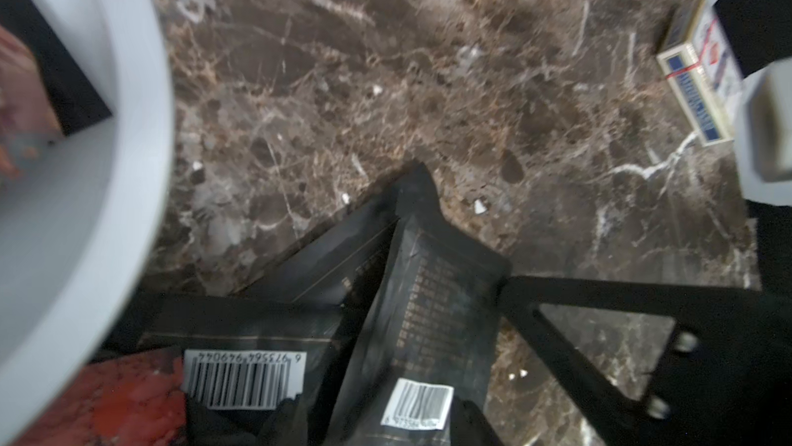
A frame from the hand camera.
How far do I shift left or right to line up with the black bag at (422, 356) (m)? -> right by 0.014
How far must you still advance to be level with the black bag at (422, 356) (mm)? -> 31
